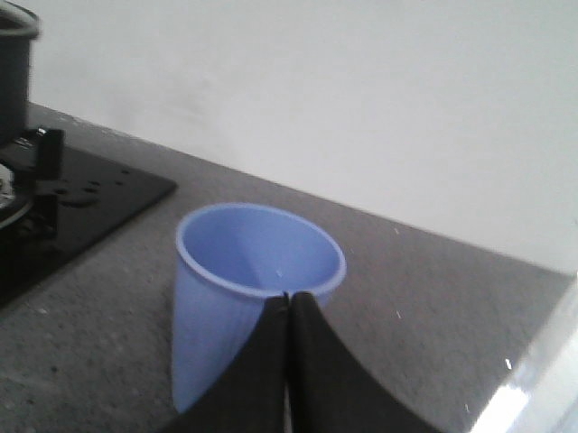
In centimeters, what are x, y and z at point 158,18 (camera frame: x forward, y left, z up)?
(52.9, 15.9, 22.4)

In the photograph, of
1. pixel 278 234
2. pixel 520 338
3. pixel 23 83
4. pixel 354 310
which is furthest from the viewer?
pixel 520 338

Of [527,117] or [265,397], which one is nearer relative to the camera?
[265,397]

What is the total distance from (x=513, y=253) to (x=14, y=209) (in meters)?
0.52

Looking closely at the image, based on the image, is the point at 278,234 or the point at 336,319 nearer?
the point at 278,234

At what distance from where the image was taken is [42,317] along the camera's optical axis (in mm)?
276

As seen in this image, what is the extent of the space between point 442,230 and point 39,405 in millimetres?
456

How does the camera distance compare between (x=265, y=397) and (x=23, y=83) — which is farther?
(x=23, y=83)

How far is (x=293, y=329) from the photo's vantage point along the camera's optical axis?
93 millimetres

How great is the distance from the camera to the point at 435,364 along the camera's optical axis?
335mm

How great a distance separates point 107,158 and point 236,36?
20.2 cm

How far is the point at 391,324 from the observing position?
366 millimetres

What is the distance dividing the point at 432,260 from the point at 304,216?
0.478 ft

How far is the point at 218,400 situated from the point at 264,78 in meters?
0.49

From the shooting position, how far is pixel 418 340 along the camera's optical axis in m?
0.36

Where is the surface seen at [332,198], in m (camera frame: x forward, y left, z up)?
(0.560, -0.051, 0.011)

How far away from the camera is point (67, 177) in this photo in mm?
428

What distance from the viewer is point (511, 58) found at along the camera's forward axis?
1.518 feet

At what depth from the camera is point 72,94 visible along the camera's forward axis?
593 millimetres

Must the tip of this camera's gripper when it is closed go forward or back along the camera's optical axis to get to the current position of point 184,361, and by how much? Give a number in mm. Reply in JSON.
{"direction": "forward", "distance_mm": 108}

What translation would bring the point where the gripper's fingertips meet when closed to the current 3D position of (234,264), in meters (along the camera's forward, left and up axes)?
(0.140, 0.035, -0.002)

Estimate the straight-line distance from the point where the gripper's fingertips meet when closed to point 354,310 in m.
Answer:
0.26

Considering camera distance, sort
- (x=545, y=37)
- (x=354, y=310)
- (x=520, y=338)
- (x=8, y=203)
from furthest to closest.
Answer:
(x=545, y=37) → (x=520, y=338) → (x=354, y=310) → (x=8, y=203)

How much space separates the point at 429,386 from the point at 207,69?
0.42m

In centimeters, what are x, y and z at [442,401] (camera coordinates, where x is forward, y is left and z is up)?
(30.2, -10.1, -13.2)

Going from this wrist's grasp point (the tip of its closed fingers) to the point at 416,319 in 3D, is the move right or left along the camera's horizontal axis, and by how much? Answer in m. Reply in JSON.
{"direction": "right", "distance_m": 0.106}

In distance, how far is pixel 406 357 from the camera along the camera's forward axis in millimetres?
333
